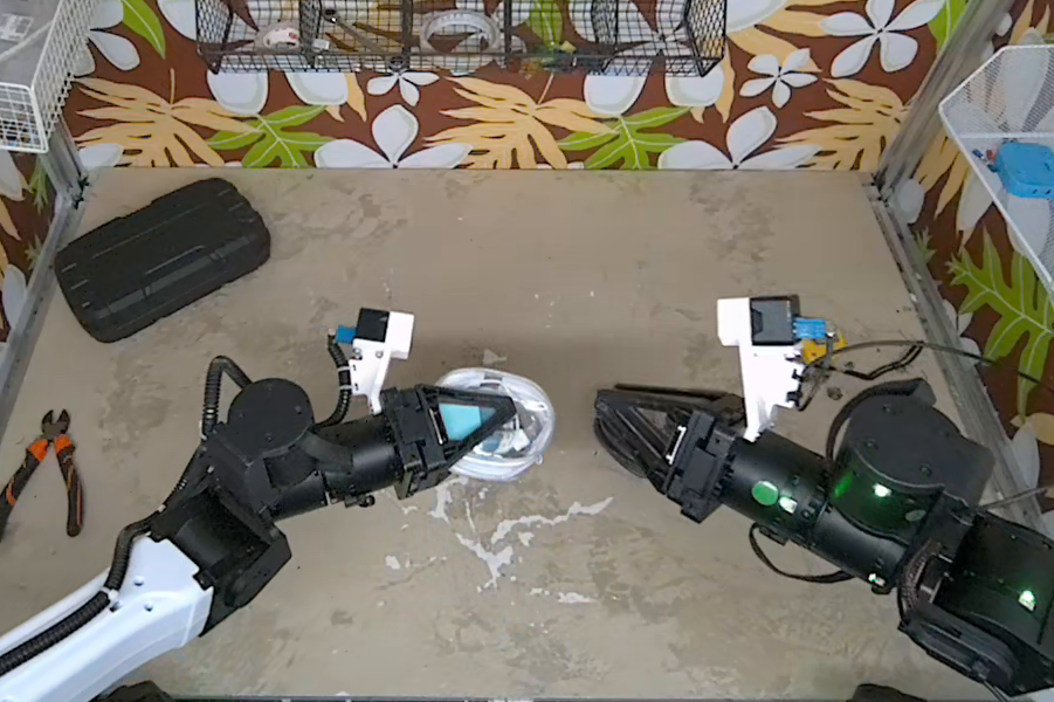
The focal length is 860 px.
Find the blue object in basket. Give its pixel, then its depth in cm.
(1034, 170), 87.0 cm
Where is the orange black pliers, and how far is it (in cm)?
(54, 425), 97.4 cm
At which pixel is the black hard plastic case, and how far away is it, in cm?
(112, 277), 104.3 cm
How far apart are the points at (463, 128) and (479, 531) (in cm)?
57.2
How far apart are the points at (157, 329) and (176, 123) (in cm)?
30.8
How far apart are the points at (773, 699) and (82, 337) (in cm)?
84.5
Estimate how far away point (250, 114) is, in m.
1.201
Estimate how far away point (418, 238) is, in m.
1.173
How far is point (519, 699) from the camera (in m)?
0.822
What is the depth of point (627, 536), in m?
0.906
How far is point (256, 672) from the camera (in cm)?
82.4
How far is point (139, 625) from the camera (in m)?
0.522
